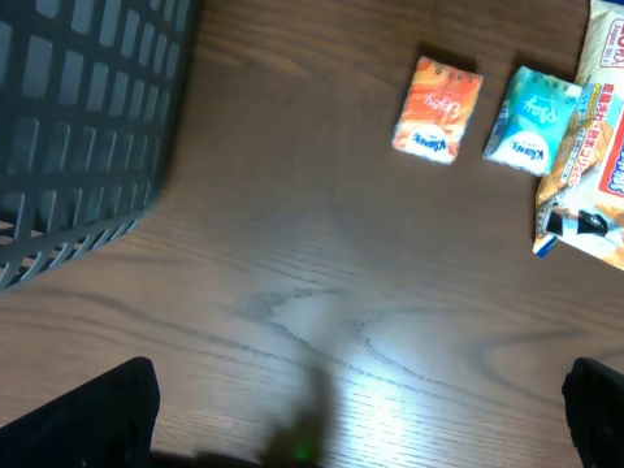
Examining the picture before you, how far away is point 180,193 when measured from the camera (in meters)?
0.399

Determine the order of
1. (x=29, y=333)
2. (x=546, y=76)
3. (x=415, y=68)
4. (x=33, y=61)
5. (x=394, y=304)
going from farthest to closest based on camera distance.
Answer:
(x=29, y=333), (x=394, y=304), (x=415, y=68), (x=546, y=76), (x=33, y=61)

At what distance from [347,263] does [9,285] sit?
0.789ft

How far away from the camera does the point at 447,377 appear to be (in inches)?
15.00

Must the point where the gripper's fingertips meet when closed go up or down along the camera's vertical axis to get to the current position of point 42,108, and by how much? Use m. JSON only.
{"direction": "up", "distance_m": 0.090}

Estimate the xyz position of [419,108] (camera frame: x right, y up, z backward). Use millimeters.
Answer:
(85, 99, -327)

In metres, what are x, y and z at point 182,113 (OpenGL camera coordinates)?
(-0.113, 0.107, -0.389)

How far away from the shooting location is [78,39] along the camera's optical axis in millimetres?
213

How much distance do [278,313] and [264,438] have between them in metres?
0.128

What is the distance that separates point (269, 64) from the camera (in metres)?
0.371

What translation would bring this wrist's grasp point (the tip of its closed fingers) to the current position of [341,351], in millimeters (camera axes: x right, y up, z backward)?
(19, -76, -299)

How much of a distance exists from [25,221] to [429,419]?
0.352 m

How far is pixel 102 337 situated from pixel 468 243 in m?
0.360

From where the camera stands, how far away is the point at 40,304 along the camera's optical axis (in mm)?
436

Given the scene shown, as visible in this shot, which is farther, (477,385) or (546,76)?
(477,385)

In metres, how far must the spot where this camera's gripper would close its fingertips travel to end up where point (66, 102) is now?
0.203

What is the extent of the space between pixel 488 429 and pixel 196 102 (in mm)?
403

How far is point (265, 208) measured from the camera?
388 millimetres

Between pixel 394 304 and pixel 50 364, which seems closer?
pixel 394 304

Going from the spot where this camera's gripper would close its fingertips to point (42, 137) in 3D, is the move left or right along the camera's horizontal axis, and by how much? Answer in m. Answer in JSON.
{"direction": "left", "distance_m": 0.133}

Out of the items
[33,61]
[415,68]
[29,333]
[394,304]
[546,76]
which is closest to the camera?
[33,61]

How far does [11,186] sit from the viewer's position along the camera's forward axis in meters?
0.197

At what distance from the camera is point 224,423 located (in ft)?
1.384

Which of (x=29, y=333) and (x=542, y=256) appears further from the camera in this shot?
(x=29, y=333)

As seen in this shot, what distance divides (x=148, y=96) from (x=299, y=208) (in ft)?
0.482

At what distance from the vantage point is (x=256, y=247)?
0.394 meters

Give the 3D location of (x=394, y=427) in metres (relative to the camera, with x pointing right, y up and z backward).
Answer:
(0.079, -0.184, -0.395)
